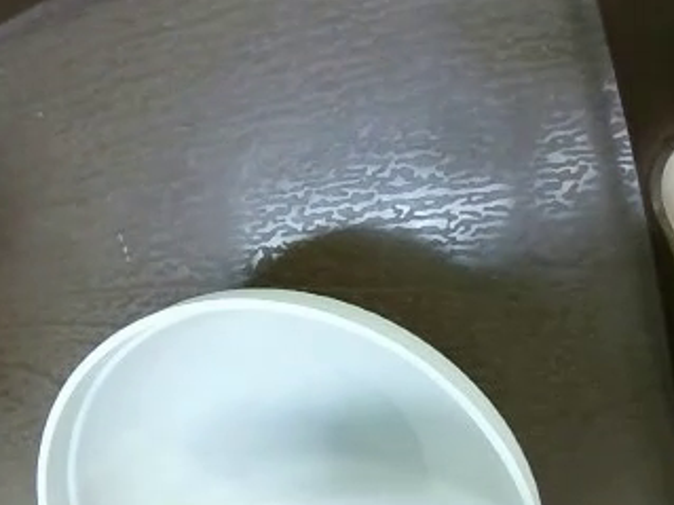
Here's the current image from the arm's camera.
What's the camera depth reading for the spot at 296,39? ~185 mm
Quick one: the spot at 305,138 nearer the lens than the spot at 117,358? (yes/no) No
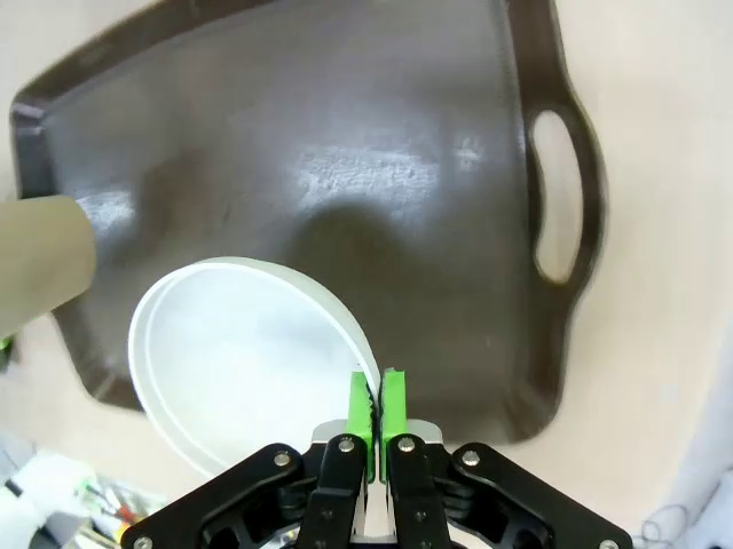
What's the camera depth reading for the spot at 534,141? ~190 mm
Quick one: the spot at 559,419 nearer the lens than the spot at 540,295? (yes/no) No
